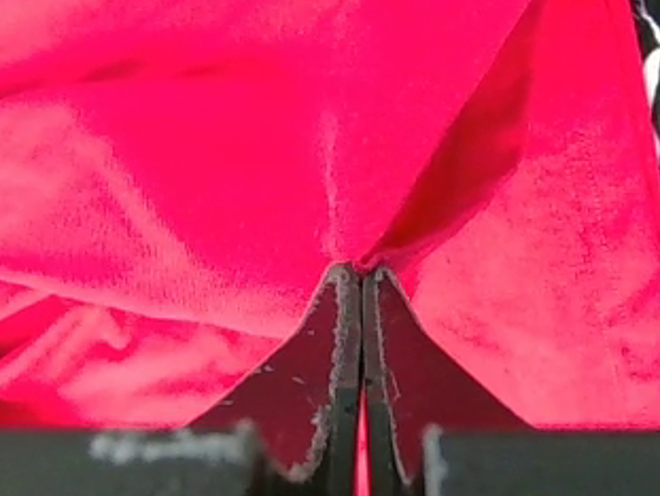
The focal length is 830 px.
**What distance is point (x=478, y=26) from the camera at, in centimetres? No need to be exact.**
~22 centimetres

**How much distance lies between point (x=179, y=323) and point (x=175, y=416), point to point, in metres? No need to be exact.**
~0.04 metres

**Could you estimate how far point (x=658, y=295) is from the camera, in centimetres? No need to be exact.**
~24 centimetres

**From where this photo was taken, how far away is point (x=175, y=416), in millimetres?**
~347 millimetres

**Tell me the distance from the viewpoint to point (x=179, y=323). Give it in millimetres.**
~328 millimetres

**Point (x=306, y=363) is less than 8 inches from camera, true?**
Yes

